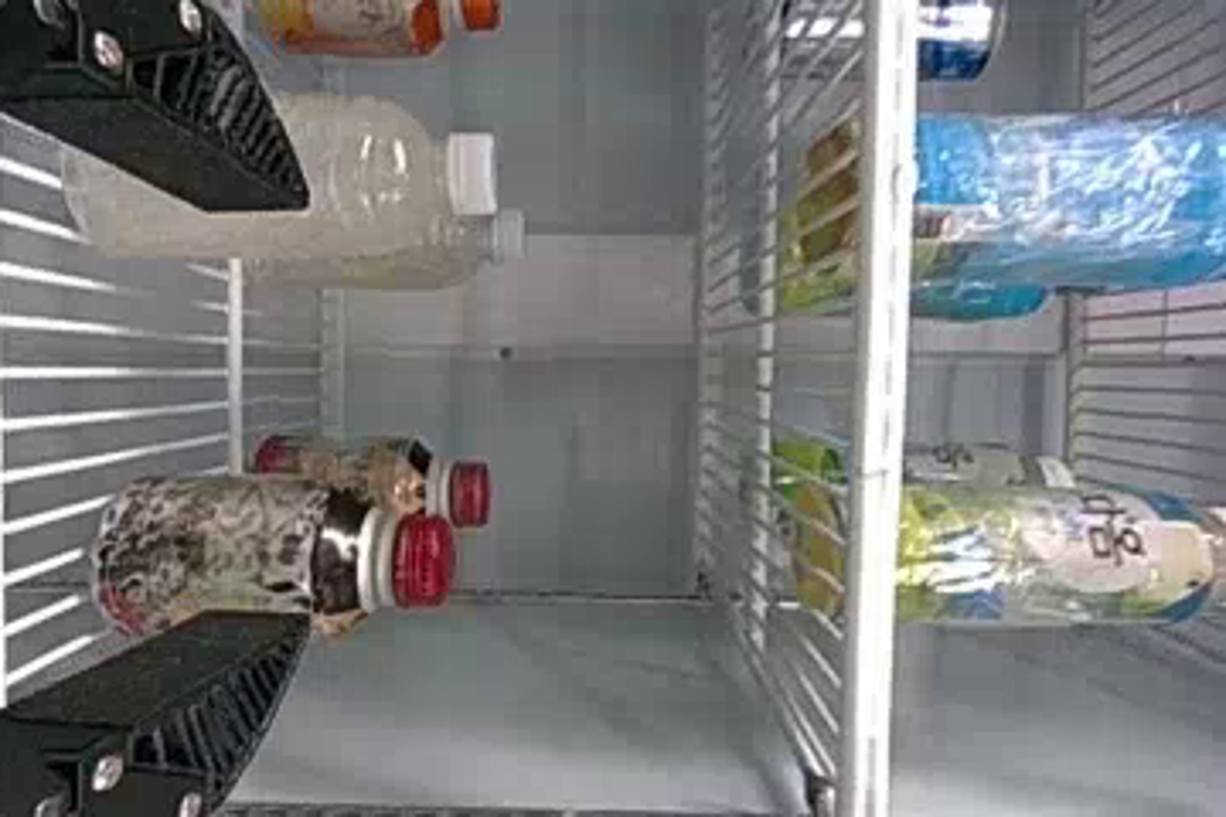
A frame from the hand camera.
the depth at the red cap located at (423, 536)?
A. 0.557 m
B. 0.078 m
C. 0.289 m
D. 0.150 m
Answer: C
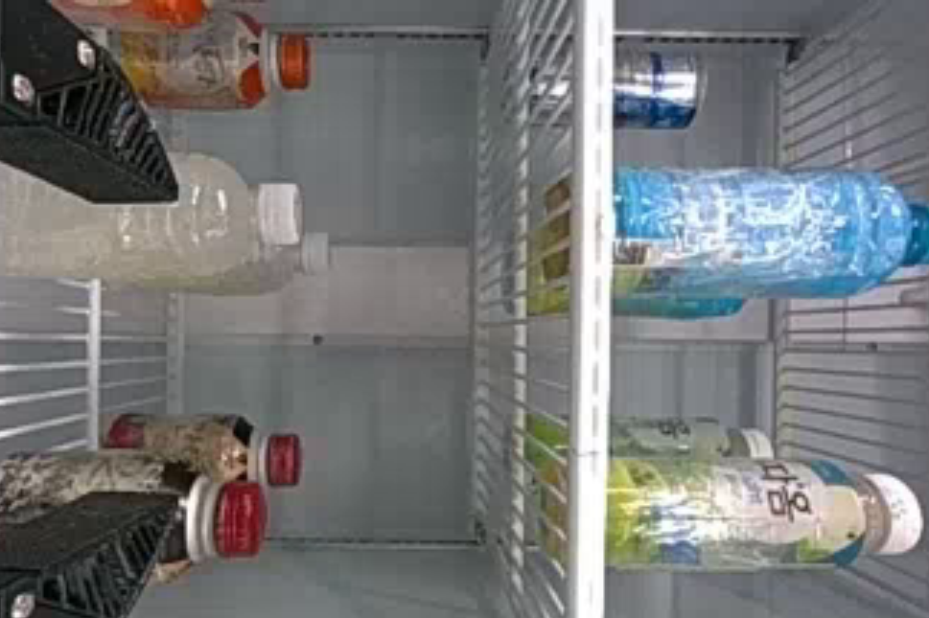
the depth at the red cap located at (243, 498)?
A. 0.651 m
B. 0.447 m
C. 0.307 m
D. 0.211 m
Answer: C
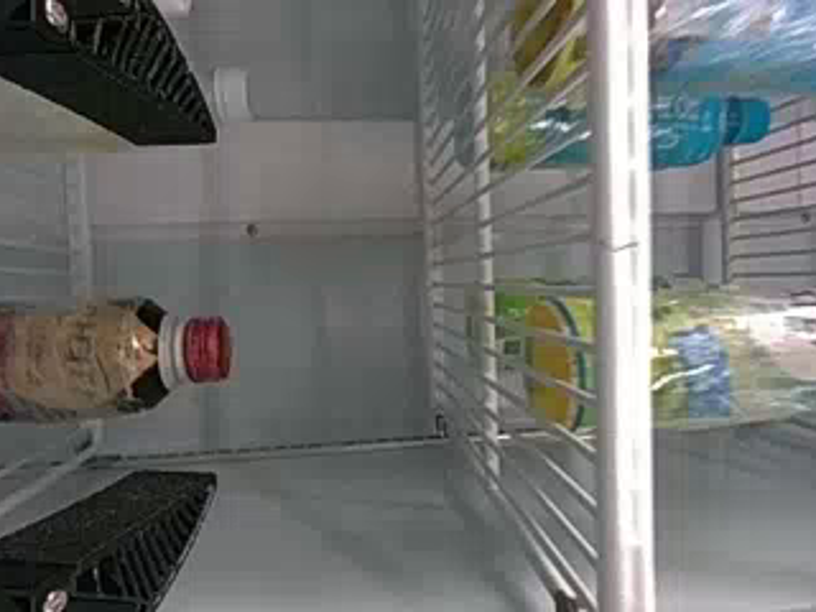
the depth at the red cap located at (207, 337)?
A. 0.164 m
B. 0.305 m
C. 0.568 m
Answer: B
